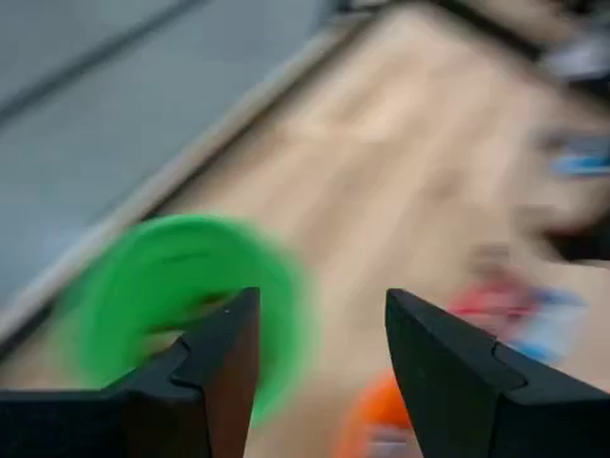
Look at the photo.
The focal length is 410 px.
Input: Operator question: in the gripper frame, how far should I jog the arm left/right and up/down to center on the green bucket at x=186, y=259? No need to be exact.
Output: left by 10 cm, down by 9 cm
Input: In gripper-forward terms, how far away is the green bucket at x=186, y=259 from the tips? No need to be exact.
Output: 24 cm
